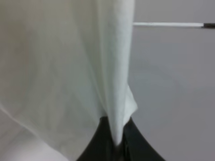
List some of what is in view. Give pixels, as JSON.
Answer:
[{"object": "fabric", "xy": [67, 67]}]

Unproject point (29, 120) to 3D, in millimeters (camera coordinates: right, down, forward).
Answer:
(-90, 45, 236)

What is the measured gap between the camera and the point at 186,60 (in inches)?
10.39

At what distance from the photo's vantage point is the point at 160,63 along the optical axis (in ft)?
0.936

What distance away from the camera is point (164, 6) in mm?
264

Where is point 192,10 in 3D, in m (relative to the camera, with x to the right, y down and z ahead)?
(0.103, -0.087, 0.248)

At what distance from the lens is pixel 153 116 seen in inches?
12.26

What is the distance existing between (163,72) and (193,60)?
44mm

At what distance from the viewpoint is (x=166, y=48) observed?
10.83 inches

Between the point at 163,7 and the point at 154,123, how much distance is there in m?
0.168

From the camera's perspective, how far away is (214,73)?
0.250 metres

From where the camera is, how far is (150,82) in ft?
0.987

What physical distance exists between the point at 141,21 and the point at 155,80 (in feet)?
0.285

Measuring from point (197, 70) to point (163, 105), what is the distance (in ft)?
0.231

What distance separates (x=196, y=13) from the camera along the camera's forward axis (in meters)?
0.247
